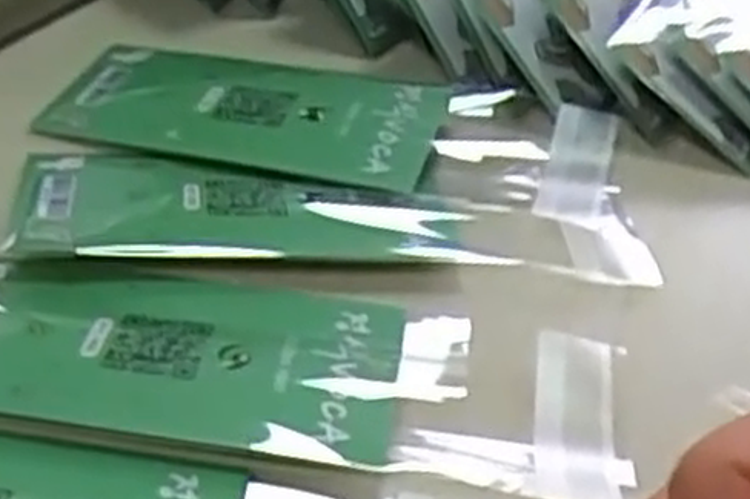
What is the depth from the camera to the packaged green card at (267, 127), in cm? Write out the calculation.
Edge pixels: (62, 93), (434, 148)
Physical span across the view ~ 12.6 cm
Apparent span = sqrt((434 - 62)**2 + (148 - 93)**2) = 376 px
Focal length ~ 1180 px
Depth = focal length * physical span / apparent span = 1180 * 12.6 / 376 = 39.5 cm
